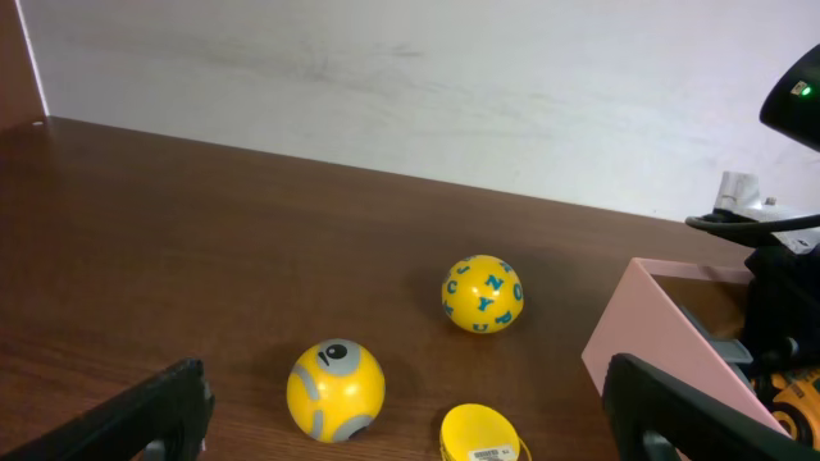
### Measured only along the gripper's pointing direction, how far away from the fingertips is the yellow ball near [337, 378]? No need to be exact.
98 mm

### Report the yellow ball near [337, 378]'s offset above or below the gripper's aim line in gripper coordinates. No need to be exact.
100 mm down

